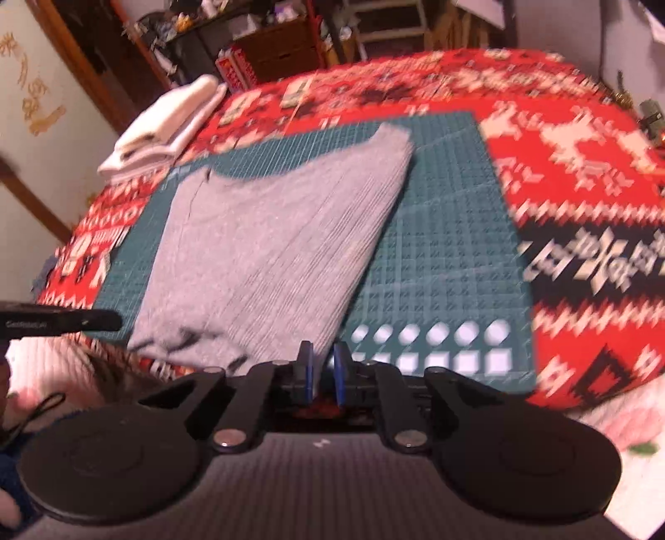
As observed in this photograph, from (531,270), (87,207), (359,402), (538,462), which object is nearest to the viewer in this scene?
(538,462)

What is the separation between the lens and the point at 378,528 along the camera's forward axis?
0.113ft

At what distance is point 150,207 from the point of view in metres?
0.43

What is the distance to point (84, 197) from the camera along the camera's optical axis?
4.744 ft

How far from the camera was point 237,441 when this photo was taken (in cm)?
5.6

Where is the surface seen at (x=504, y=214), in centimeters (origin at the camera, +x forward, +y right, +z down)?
(22.0, 15.2, -5.0)

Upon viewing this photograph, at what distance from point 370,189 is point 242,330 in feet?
0.51

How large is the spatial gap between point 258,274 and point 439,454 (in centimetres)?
20.5

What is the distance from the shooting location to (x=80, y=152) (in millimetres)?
1364

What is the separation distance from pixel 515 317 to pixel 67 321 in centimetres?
32.1

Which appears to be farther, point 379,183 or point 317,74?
point 317,74

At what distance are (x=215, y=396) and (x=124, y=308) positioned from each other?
12.28 inches

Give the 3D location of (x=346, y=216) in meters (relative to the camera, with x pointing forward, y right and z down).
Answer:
(0.248, 0.020, -0.047)

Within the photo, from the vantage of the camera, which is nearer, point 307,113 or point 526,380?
point 526,380

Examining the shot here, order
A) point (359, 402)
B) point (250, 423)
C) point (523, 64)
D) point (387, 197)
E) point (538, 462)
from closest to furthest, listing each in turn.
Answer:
point (538, 462), point (250, 423), point (359, 402), point (387, 197), point (523, 64)

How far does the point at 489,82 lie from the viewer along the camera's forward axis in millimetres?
350

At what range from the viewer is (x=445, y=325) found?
0.629ft

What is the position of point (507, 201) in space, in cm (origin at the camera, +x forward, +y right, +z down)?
(23.0, 16.2, -6.3)

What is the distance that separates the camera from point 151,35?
155.4 cm

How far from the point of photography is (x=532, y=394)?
14.8 cm

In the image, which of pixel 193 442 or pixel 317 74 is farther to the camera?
pixel 317 74

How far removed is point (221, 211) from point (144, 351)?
0.548ft

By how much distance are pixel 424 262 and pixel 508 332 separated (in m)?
0.08
